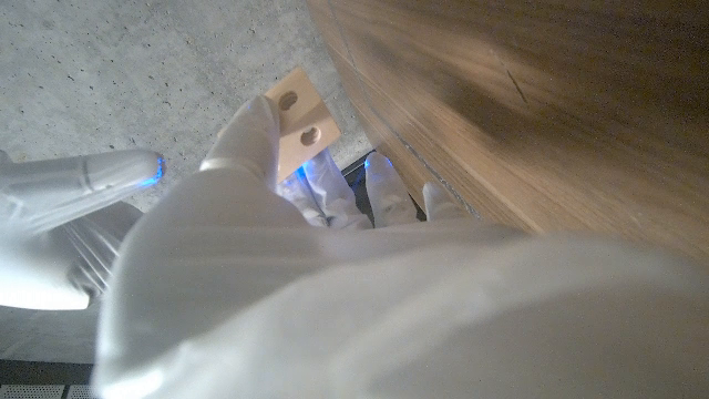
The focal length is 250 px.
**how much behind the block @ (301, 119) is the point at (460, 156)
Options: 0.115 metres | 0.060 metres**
0.115 metres

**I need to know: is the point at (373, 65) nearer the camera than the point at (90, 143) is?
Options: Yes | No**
Yes

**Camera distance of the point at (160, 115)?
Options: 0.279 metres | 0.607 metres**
0.607 metres

